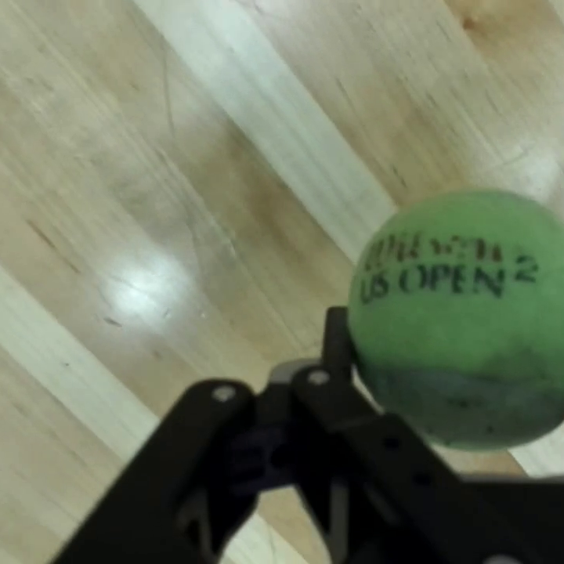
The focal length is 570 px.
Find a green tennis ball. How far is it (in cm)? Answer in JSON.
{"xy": [478, 317], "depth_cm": 11.9}
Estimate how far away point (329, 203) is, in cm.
21.2
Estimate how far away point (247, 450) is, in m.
0.109
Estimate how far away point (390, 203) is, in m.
0.212
